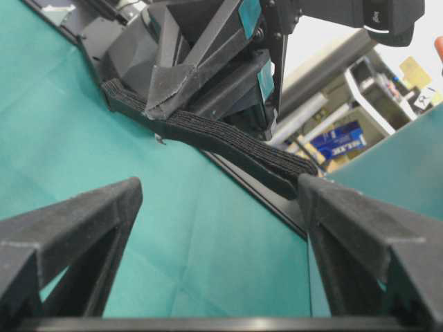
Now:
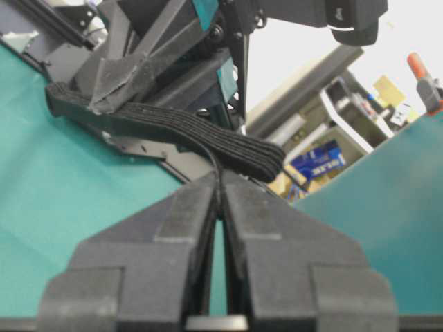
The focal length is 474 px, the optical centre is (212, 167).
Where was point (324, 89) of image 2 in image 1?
[348, 68]
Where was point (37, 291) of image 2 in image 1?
hidden
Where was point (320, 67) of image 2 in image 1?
[346, 46]
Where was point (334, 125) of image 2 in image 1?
[357, 105]
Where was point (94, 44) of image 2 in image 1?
[126, 19]
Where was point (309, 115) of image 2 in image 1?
[331, 94]
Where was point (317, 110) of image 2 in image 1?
[340, 89]
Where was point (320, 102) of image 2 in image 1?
[344, 81]
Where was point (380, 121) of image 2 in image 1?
[404, 103]
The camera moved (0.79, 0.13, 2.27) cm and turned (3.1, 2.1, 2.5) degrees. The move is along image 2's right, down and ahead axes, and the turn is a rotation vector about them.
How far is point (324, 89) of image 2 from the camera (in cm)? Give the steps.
In image 1: (348, 68)
Lens distortion: small
Without the rotation = (348, 68) rotated by (-3.1, -2.1, -2.5) degrees = (324, 90)
Parallax in y = 90 - 89 = 1 px, too small to triangulate
Depth by eye ~ 162.1 cm
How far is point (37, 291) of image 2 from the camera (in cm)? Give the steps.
In image 1: hidden, so can't triangulate
Depth by eye ~ 36.8 cm
